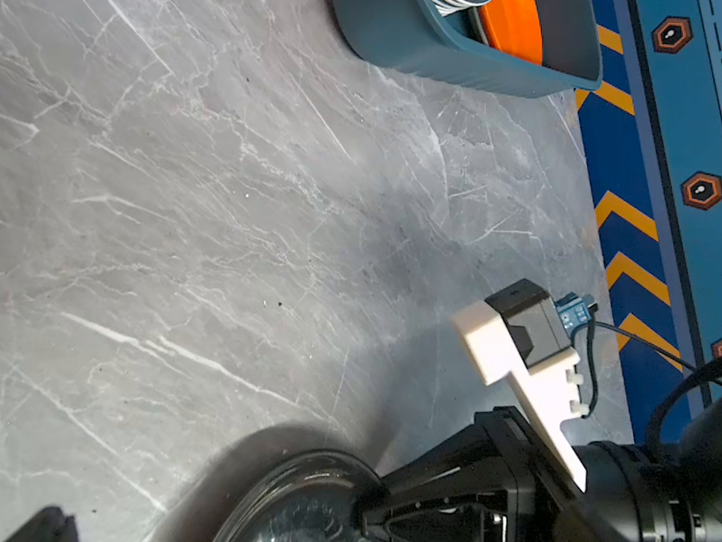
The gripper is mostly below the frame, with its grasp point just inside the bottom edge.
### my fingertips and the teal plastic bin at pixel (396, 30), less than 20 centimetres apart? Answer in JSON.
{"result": false}

